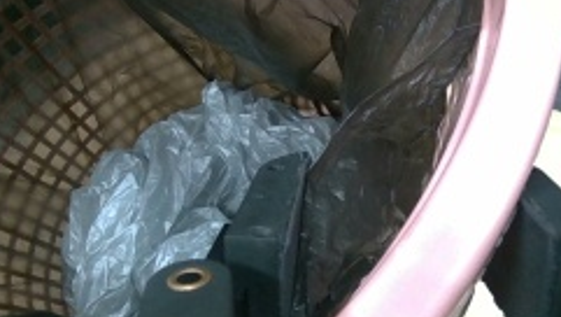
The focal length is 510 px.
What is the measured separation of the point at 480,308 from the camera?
0.980ft

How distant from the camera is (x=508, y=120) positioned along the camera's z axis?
71 millimetres

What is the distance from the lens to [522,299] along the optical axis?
7.5cm

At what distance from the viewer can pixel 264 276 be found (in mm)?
73

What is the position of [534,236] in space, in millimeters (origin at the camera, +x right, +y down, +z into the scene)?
(38, 12, 70)

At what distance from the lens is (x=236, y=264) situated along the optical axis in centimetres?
7.4

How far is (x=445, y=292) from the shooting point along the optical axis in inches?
2.60

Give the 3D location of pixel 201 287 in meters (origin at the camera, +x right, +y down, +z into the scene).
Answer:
(-0.010, 0.017, 0.067)

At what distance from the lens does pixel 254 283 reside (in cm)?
7.3

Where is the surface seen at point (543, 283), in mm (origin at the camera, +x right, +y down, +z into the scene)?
(38, 18, 68)

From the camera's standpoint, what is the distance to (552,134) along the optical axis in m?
0.34

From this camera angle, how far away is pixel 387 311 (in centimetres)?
6.7
